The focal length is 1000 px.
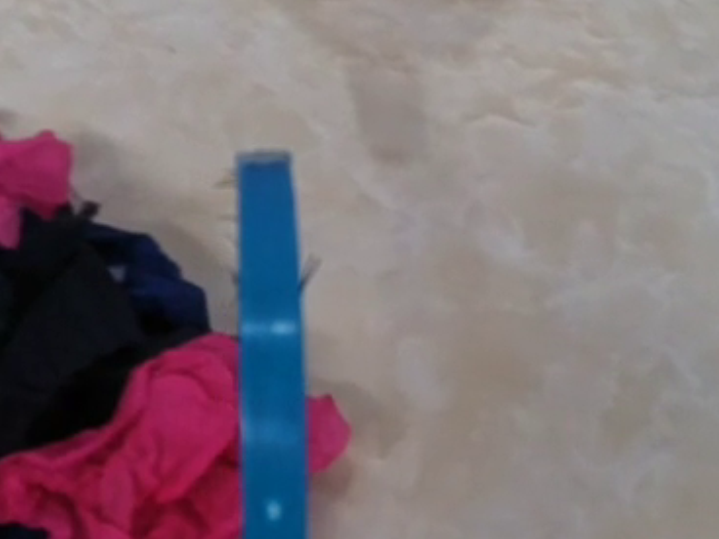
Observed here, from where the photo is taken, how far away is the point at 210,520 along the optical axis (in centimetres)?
26.3

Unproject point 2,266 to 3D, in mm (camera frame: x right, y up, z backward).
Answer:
(-92, 0, -248)

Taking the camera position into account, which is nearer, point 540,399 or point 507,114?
point 540,399

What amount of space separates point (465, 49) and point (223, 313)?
0.143 meters

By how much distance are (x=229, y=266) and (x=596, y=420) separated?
132 mm

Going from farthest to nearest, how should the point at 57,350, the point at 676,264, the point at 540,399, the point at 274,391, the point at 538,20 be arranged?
the point at 538,20 > the point at 676,264 > the point at 540,399 > the point at 57,350 > the point at 274,391

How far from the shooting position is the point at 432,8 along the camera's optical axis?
38.4cm

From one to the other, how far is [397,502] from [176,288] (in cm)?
9.5

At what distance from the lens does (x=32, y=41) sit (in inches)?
13.81

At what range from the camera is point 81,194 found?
13.00 inches

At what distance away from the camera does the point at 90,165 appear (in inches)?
13.17

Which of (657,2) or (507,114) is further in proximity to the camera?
(657,2)

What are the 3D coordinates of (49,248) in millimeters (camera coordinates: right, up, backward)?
(-82, 5, -257)

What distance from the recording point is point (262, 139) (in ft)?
1.145

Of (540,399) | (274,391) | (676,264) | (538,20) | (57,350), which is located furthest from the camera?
(538,20)

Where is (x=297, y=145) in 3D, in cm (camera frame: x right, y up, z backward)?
(-2.2, 4.4, -35.1)

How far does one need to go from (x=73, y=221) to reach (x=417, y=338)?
0.122 meters

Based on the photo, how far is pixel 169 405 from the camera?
0.838 feet

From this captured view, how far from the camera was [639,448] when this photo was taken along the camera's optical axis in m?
0.326

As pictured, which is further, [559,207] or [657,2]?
[657,2]

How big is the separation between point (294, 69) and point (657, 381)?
0.171 m

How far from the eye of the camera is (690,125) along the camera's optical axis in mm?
382

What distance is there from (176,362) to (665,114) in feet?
0.733
